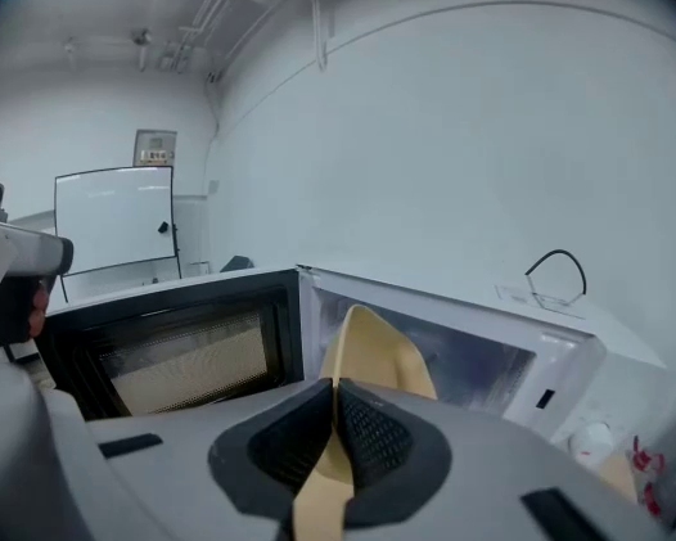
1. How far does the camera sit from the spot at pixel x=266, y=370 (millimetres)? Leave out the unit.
275
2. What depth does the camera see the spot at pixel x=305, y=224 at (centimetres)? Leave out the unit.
100.5
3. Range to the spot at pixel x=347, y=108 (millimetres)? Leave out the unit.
745
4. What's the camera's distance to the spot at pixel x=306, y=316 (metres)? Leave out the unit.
0.287
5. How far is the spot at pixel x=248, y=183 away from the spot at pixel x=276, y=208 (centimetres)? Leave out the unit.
42.7
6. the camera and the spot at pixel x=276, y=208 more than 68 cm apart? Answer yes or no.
yes
